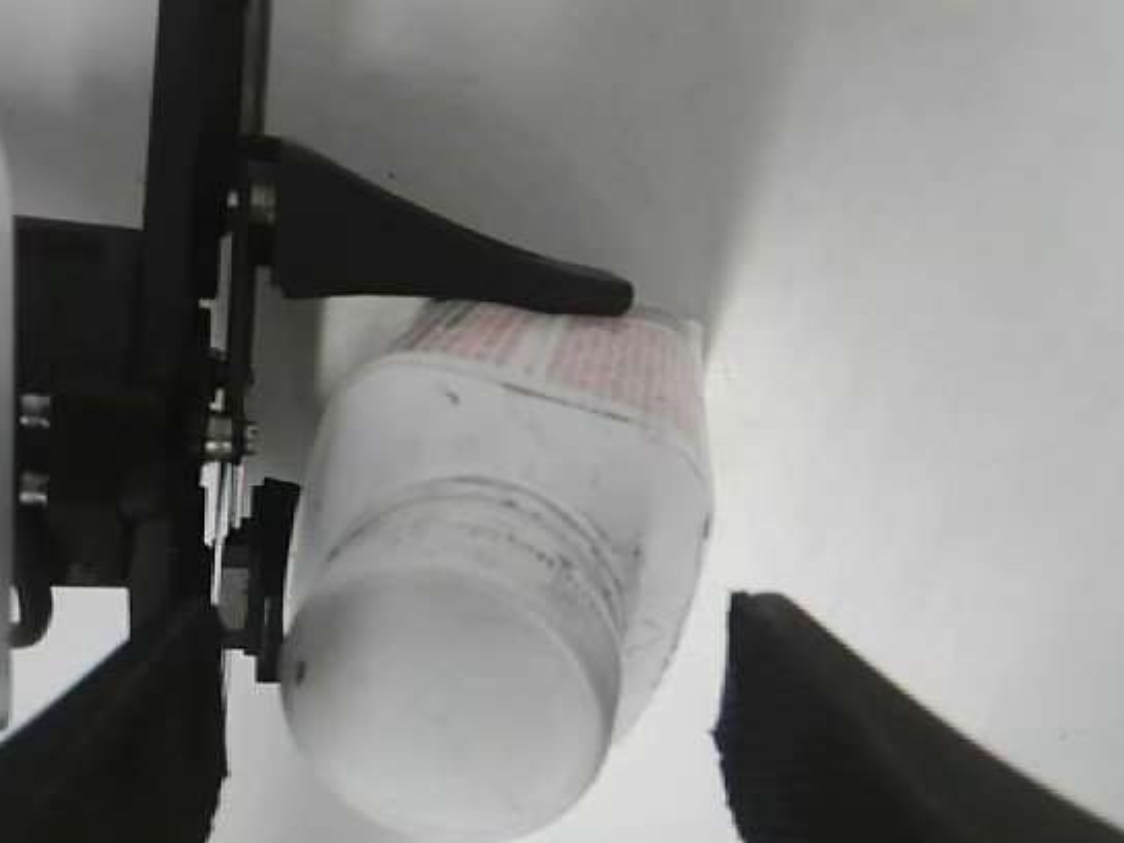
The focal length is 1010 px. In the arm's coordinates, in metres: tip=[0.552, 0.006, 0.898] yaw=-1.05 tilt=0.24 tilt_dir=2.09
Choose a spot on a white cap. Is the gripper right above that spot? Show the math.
White cap: at (449, 660)
Where the gripper would land: (474, 670)
Offset right in the picture ≈ -0.001 m
Offset up in the picture ≈ 0.005 m
Picture right, in the arm's axes = (cos(yaw), sin(yaw)) = (cos(-1.05), sin(-1.05)) = (0.498, -0.867)
Picture up, in the arm's axes = (-sin(yaw), cos(yaw)) = (0.867, 0.498)
Move = offset right × picture right + offset up × picture up = -0.001 × (0.498, -0.867) + 0.005 × (0.867, 0.498) = (0.004, 0.003) m
Target = tip + move = (0.552, 0.006) + (0.004, 0.003) = (0.556, 0.009) m
Length of the move = √(0.004² + 0.003²) = 0.005 m
Lined up (within 0.02 m)? 0.005 < 0.02, so yes
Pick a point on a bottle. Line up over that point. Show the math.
Bottle: at (509, 505)
Where the gripper would land: (474, 670)
Offset right in the picture ≈ 0.002 m
Offset up in the picture ≈ 0.017 m
Picture right, in the arm's axes = (cos(yaw), sin(yaw)) = (cos(-1.05), sin(-1.05)) = (0.498, -0.867)
Picture up, in the arm's axes = (-sin(yaw), cos(yaw)) = (0.867, 0.498)
Move = offset right × picture right + offset up × picture up = 0.002 × (0.498, -0.867) + 0.017 × (0.867, 0.498) = (0.016, 0.007) m
Target = tip + move = (0.552, 0.006) + (0.016, 0.007) = (0.568, 0.013) m
Length of the move = √(0.016² + 0.007²) = 0.017 m
Lined up already (within 0.02 m)? 0.017 < 0.02, so yes
